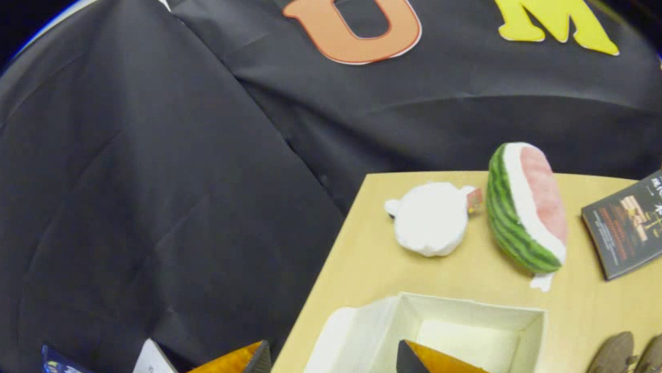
What is the depth value of the spot at (558, 275)? Roughly is fine. Reply in plain English. Roughly 311 mm.
The storage box at pixel (471, 338) vs the spot at (259, 175), which is nearer the lens? Reply in plain English. The storage box at pixel (471, 338), by the look of it.
For my depth test, please say which of the spot at (361, 152) and the tabletop at pixel (366, 260) is the farther object. Reply in plain English. The spot at (361, 152), by depth.
How far does the camera sit from the watermelon-slice toy at pixel (526, 206)? Roughly is fine. Reply in plain English. The watermelon-slice toy at pixel (526, 206) sits about 333 mm away.
Which is more close to camera, the white plush toy at pixel (430, 218) or the spot at (379, 50)? Reply in plain English. That would be the white plush toy at pixel (430, 218).
Is the gap between the camera and the spot at (401, 75) smaller than 1000 mm? yes
